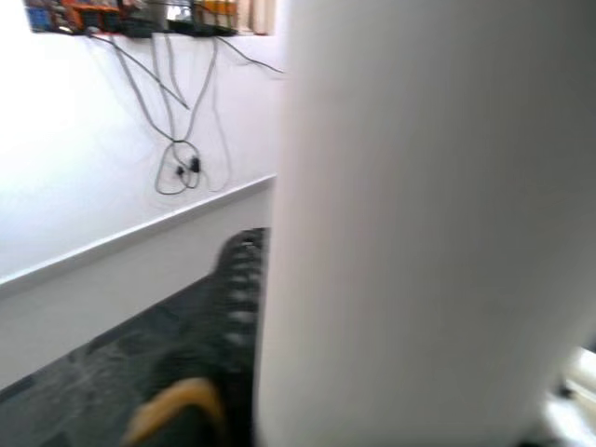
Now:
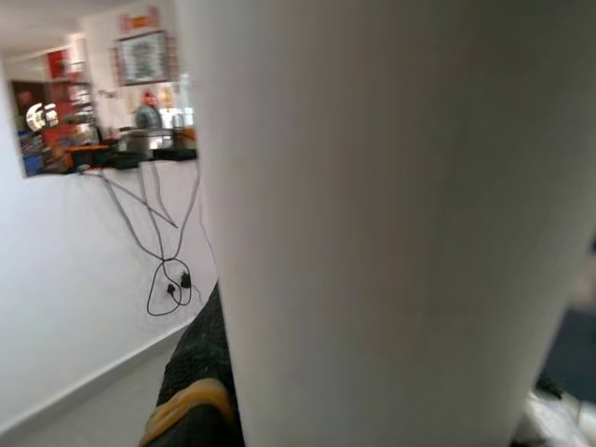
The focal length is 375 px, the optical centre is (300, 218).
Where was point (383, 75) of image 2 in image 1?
out of view
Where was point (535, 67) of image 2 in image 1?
out of view
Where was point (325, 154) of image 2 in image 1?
out of view
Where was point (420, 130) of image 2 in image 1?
out of view
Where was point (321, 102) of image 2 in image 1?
out of view
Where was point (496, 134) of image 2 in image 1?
out of view
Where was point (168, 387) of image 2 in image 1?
on the gripper
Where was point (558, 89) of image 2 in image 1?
out of view
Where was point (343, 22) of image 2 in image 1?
out of view
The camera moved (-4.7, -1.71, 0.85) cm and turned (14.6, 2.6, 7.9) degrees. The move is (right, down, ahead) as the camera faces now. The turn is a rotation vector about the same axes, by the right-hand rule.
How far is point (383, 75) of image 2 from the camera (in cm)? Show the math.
Same point in image 1: out of view, so can't triangulate
Depth ≈ 4.6 cm
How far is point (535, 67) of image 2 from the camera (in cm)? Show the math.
Same point in image 1: out of view, so can't triangulate
Depth ≈ 4.3 cm
